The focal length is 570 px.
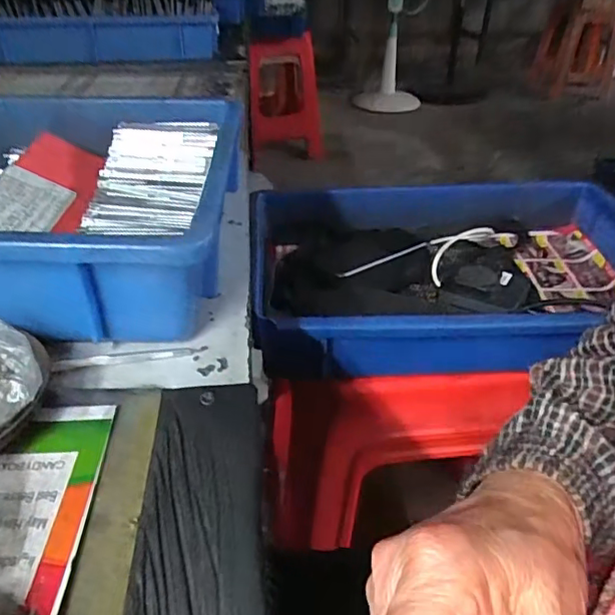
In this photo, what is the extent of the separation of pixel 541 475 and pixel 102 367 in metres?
0.233

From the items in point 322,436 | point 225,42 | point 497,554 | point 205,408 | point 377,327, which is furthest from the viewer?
point 225,42

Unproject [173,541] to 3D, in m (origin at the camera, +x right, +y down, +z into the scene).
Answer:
(-0.053, 0.093, 0.223)

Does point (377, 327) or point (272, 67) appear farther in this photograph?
point (272, 67)

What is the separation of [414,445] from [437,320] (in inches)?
6.05

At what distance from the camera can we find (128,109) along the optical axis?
508 millimetres

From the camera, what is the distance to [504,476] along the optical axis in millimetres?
235

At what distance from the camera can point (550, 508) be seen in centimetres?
21.2

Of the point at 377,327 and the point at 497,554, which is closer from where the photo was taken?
the point at 497,554

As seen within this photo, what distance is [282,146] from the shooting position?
2.699m

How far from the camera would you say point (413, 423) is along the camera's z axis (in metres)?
0.548

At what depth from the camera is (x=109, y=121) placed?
1.654 ft

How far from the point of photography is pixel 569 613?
188mm

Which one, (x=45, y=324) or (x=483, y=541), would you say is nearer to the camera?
(x=483, y=541)

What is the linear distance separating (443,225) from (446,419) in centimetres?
28.1

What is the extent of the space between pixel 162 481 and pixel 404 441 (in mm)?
357

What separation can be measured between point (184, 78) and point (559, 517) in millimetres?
882

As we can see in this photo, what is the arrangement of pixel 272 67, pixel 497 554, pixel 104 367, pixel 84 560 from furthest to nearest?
pixel 272 67 → pixel 104 367 → pixel 84 560 → pixel 497 554

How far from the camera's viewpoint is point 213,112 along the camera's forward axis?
1.721ft

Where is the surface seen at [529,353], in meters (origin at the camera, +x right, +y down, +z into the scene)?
(0.196, 0.040, 0.507)

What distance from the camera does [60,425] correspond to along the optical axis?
11.08 inches

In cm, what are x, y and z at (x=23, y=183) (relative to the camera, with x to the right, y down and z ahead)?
(-22.4, -9.8, 44.1)

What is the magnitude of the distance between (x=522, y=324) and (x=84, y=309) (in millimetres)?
348
